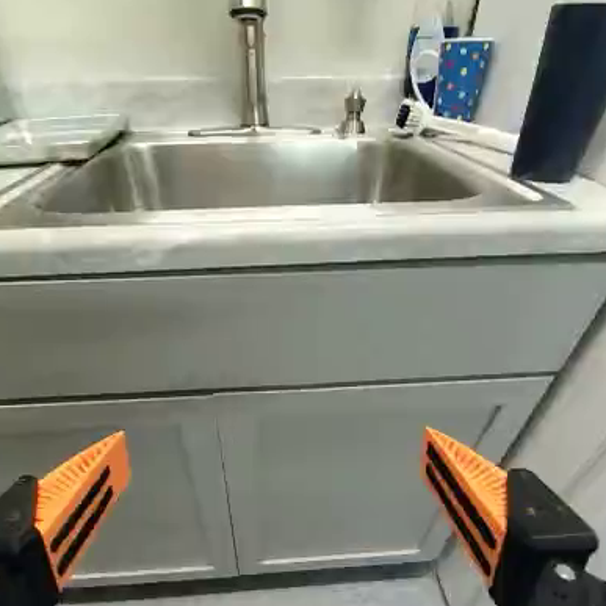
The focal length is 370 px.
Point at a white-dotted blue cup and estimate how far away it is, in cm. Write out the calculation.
Pixel: (461, 75)
Edge pixels: (439, 73), (484, 81)
Size in pixels = √((484 - 439)² + (81 - 73)²) = 46 px
Real size ≈ 7.9 cm
Distance from the camera = focal length · real size / size in pixels = 370 · 7.9 / 46 = 63.5 cm
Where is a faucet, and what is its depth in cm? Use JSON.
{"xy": [252, 60], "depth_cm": 63.9}
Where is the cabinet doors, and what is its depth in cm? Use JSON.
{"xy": [382, 490], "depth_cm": 67.3}
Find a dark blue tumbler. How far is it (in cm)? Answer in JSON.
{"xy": [577, 93], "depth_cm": 38.4}
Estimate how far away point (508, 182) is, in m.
0.436
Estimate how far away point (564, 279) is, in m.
0.394
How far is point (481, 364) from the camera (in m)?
0.473
